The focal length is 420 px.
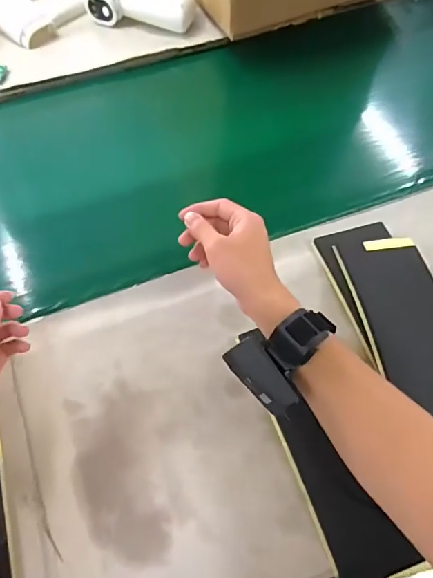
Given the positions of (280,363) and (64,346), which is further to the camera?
(64,346)

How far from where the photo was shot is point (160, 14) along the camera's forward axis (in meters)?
0.694

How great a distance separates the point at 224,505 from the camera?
1.311ft

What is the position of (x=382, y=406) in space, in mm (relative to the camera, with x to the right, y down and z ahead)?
(133, 94, 342)

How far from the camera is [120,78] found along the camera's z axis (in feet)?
2.201

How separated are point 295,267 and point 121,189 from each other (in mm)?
347

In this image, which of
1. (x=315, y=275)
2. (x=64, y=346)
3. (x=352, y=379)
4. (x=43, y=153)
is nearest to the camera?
(x=352, y=379)

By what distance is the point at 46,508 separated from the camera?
388 millimetres

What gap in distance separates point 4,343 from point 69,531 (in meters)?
0.192

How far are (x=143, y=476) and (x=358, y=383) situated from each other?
0.740 feet

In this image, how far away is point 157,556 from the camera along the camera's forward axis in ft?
1.218

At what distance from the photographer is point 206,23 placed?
733 mm

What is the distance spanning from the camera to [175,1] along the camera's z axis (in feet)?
2.284

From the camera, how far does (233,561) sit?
1.261ft

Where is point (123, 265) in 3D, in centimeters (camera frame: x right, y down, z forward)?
(-16.3, -4.1, 71.7)

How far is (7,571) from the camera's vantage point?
1.187ft

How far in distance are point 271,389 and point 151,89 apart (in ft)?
1.790

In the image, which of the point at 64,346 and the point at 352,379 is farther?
the point at 64,346

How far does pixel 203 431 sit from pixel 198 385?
47mm

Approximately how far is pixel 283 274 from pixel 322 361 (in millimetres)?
173

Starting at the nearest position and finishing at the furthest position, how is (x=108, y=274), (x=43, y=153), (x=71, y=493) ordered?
(x=71, y=493) → (x=43, y=153) → (x=108, y=274)

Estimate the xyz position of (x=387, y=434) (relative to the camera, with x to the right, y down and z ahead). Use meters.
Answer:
(0.135, 0.116, 0.339)

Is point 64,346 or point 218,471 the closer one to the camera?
point 218,471
